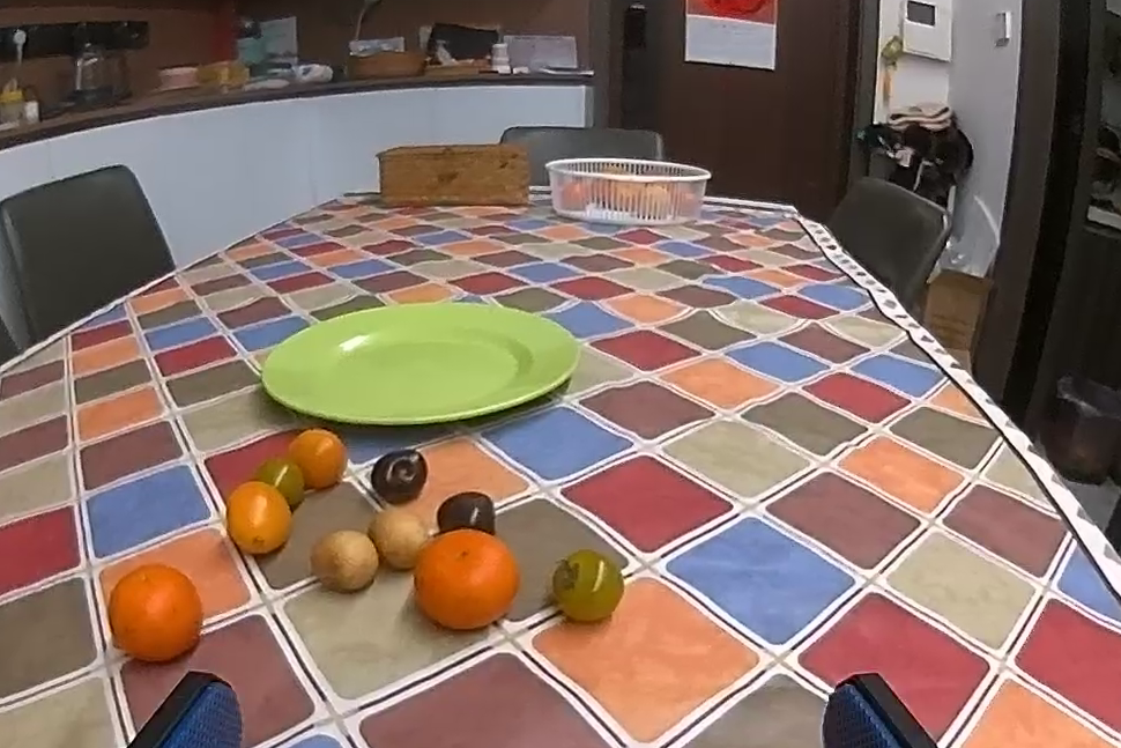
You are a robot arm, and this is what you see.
Suppose the lone orange at pixel (156, 612) gets flicked horizontally so it crosses the whole picture before leaving. Does it go right or left?
1: right
2: left
-> 1: right
Shifting the lone orange at pixel (156, 612) which way, left or right in the camera view, would widen the horizontal gap between it and the greenish tomato at pixel (589, 585)?
1: left
2: right
-> 1: left
